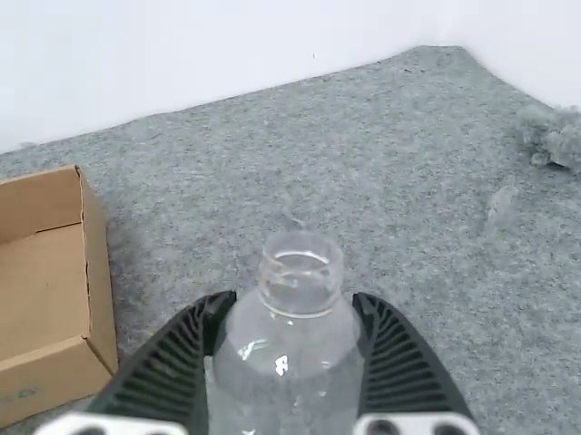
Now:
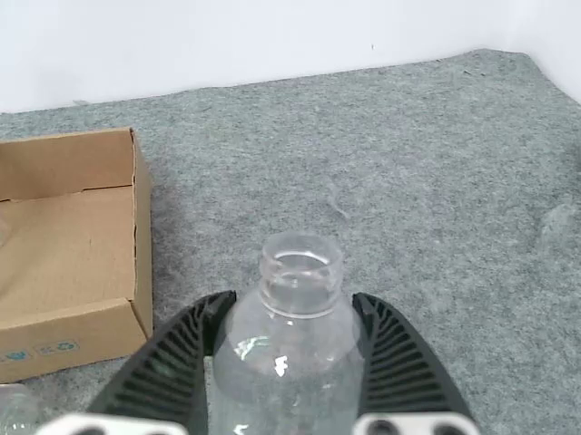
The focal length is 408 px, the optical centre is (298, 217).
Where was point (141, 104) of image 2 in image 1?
[90, 139]
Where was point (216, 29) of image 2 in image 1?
[155, 56]
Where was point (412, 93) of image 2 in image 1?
[357, 97]
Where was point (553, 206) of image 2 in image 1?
[498, 188]
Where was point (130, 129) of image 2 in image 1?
[75, 166]
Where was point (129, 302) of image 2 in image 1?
[85, 340]
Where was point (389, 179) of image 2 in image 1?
[341, 183]
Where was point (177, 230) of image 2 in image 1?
[136, 260]
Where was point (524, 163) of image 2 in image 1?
[468, 151]
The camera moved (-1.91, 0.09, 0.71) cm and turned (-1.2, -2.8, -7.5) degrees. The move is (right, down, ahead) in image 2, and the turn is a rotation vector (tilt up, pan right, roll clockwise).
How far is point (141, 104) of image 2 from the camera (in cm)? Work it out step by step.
In image 1: (90, 139)
Lens distortion: small
With the camera's turn undone = (90, 139) rotated by (1.2, 2.8, 7.5) degrees = (126, 107)
Parallax in x = 126 - 141 = -15 px
Pixels from centre = 126 - 298 = -172 px
Depth = (focal length × move right - pixels from centre × move ahead) / parallax = (408 × (-1.91) - (-172) × 0.71) / (-15) = (-779.28 - (-122.12)) / (-15) = -657.16 / (-15) = 43.8 cm
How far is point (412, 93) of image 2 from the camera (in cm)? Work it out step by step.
In image 1: (357, 97)
Lens distortion: small
With the camera's turn undone = (357, 97) rotated by (1.2, 2.8, 7.5) degrees = (394, 97)
Parallax in x = 394 - 412 = -18 px
Pixels from centre = 394 - 298 = 96 px
Depth = (focal length × move right - pixels from centre × move ahead) / parallax = (408 × (-1.91) - 96 × 0.71) / (-18) = (-779.28 - 68.16) / (-18) = -847.44 / (-18) = 47.1 cm
